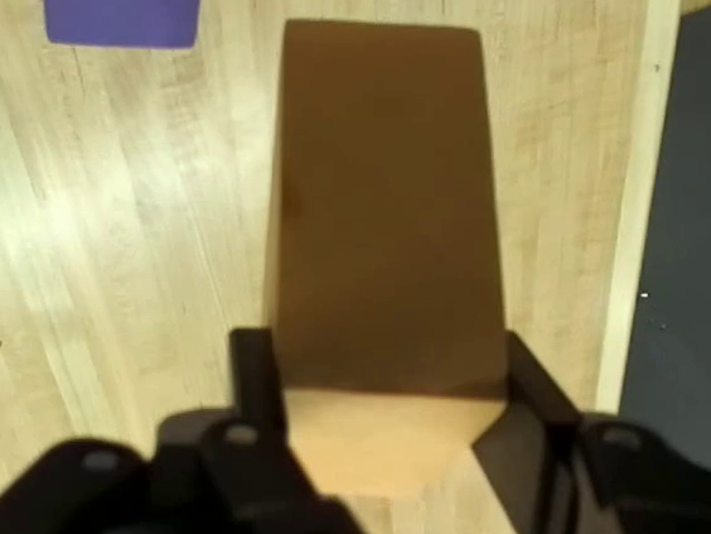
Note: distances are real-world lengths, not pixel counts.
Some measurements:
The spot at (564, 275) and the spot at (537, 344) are 5.7 cm apart.
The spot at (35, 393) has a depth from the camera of 56.4 cm.
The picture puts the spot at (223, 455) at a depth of 11.8 cm.
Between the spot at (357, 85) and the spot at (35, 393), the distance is 45.5 cm.
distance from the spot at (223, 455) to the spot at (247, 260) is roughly 43.1 cm
